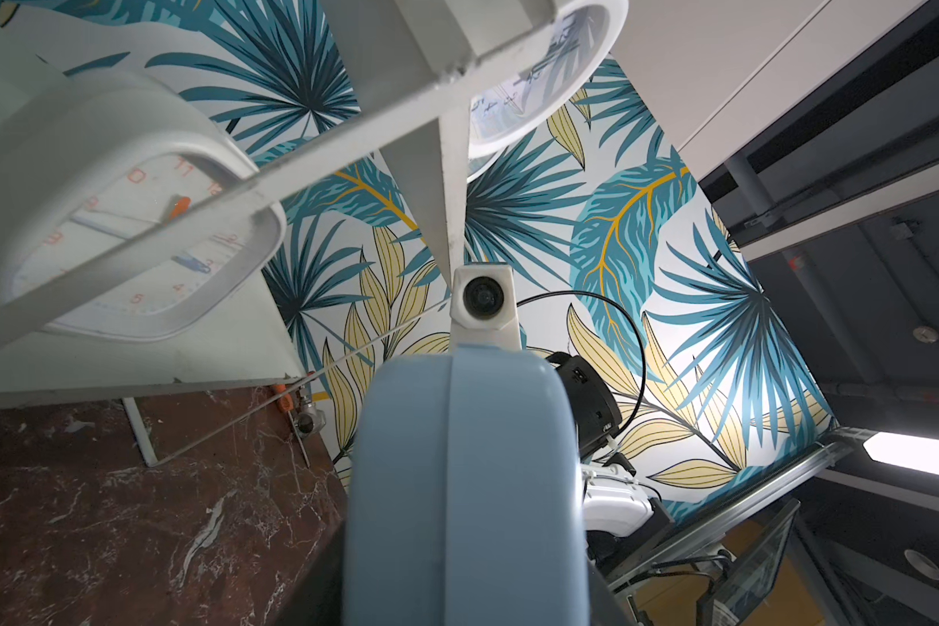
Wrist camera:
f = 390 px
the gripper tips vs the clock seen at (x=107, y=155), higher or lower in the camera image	lower
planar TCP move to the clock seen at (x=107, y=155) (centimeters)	10.2 to the left; 7.6 up
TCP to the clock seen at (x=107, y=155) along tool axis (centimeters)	6.0
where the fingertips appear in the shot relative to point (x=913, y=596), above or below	above
